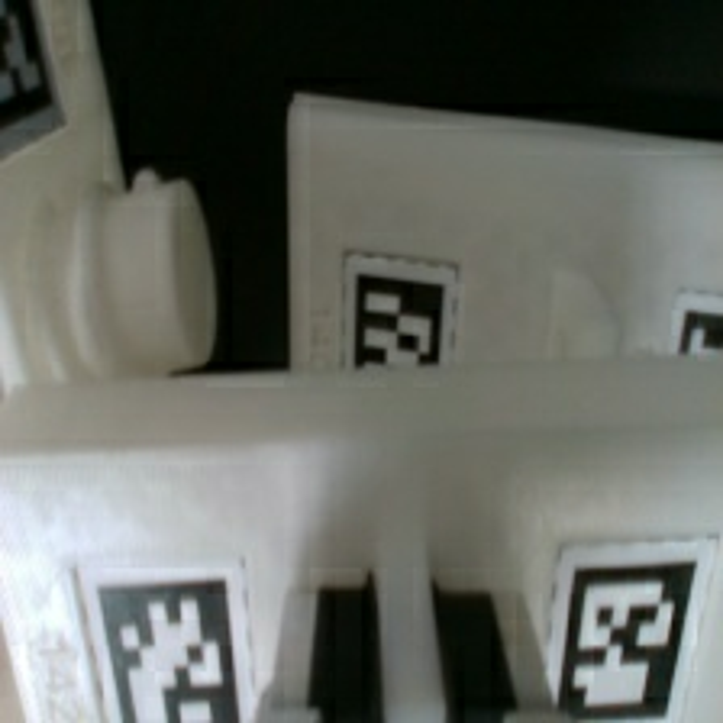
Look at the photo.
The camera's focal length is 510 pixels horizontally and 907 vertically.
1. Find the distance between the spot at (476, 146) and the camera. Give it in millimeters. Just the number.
111
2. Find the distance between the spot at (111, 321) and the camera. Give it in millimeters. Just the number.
91
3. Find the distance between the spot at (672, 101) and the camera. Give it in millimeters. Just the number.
118
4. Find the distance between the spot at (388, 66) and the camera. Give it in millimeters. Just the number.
117
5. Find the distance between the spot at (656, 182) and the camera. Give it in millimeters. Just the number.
111
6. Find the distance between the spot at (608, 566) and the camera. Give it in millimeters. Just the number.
77
